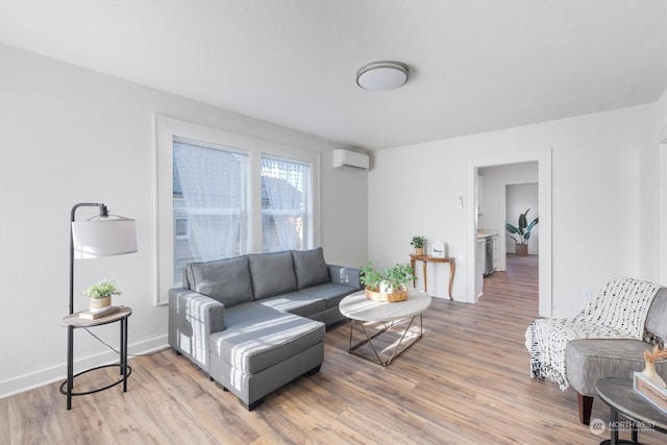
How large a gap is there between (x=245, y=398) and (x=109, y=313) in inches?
46.8

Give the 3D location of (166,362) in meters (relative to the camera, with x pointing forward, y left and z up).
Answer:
(2.57, 1.49, -1.25)

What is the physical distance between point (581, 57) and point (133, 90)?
3.73m

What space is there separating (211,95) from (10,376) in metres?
2.76

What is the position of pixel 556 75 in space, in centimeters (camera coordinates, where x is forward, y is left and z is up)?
(246, -189, 125)

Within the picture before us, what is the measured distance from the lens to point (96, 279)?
2457mm

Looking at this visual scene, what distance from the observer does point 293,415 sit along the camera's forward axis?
1881 millimetres

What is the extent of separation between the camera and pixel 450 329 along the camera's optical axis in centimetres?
330

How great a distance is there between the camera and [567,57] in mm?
2178

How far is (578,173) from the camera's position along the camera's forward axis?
3.49m

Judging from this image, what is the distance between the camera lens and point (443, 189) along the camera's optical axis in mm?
4551

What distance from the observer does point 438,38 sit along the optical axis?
1.95 m

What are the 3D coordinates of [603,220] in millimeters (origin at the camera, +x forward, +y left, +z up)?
(3359, -3147, 24)

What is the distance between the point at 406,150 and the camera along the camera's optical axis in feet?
16.2

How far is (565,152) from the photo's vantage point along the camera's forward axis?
3.56 metres

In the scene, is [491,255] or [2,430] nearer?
[2,430]

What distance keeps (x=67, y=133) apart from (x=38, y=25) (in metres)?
0.77

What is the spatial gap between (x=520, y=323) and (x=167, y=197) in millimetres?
4194

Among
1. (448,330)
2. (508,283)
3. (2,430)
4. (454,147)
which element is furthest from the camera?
(508,283)

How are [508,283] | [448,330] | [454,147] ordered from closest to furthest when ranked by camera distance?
1. [448,330]
2. [454,147]
3. [508,283]

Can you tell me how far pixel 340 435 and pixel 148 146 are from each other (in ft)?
9.42

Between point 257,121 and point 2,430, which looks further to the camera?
point 257,121
